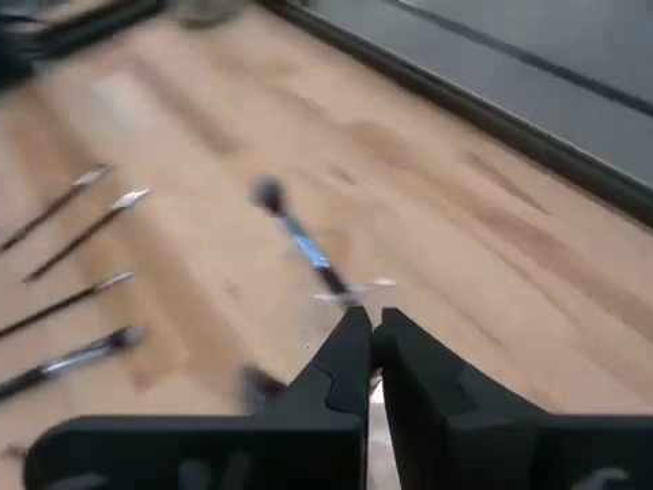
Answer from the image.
Q: Depth reading at point (85, 290)?
A: around 39 cm
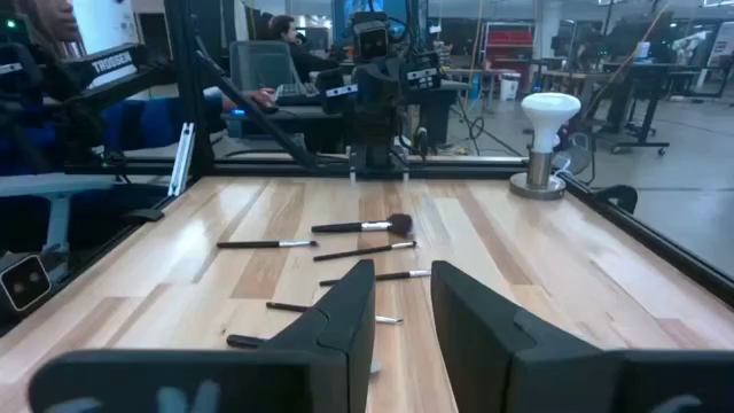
Q: Depth reading at point (278, 251)?
A: around 48 cm
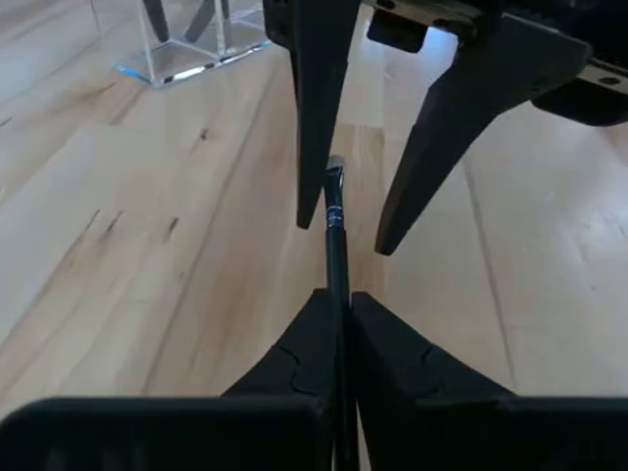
Q: Depth reading at point (387, 408)?
A: around 7 cm
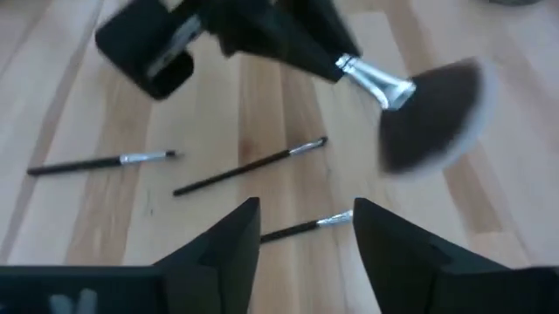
Q: Depth reading at point (170, 187)?
A: around 24 cm
